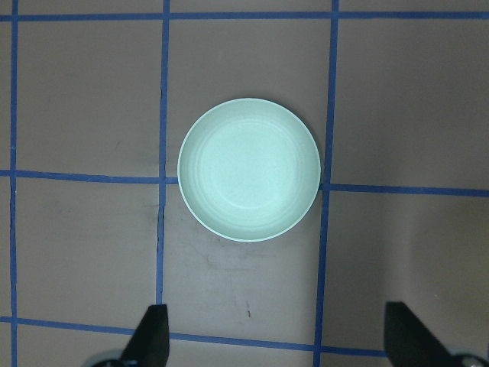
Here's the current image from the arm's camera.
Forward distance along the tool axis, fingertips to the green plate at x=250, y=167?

360 millimetres

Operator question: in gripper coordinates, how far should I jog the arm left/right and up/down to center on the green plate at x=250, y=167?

left: 7 millimetres and up: 44 millimetres

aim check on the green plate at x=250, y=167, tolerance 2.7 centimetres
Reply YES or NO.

NO

